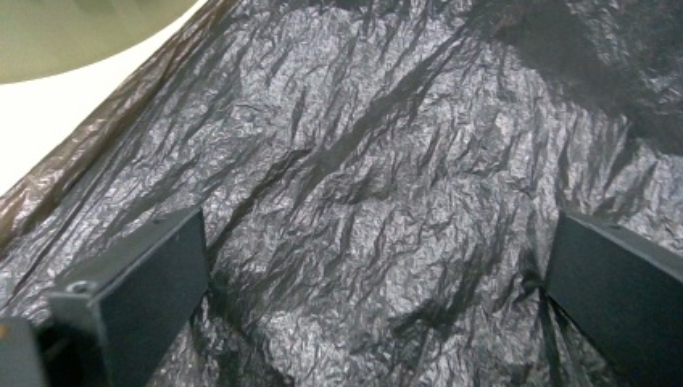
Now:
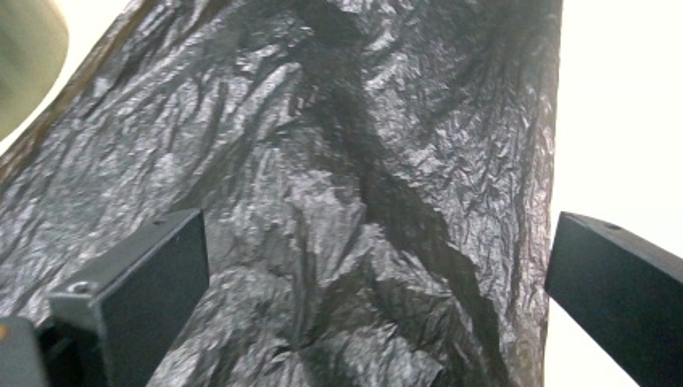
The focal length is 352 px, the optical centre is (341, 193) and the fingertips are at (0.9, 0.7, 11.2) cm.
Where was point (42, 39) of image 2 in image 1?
out of view
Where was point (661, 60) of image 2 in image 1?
out of view
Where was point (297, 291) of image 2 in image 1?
[546, 210]
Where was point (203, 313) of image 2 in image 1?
[435, 221]
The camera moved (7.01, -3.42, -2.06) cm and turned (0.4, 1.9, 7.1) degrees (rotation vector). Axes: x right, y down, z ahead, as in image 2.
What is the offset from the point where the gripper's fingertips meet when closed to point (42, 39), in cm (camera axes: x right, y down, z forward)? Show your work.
Same point in image 1: out of view, so can't triangulate
Depth ≈ 17.7 cm
Right of the camera ≈ -15.2 cm
Down from the camera ≈ -7.8 cm
Offset = (right, down, depth) - fingertips = (-15.2, -7.8, 17.7) - (0.9, 0.7, 11.2) = (-16.1, -8.5, 6.5) cm
Is that point where the fingertips would close? no
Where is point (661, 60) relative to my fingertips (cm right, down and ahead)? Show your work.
Same point in image 1: out of view, so can't triangulate
Depth ≈ 17.1 cm
Right of the camera ≈ 15.7 cm
Down from the camera ≈ -6.5 cm
Offset = (right, down, depth) - fingertips = (15.7, -6.5, 17.1) - (0.9, 0.7, 11.2) = (14.8, -7.2, 5.9) cm
Is that point where the fingertips would close? no
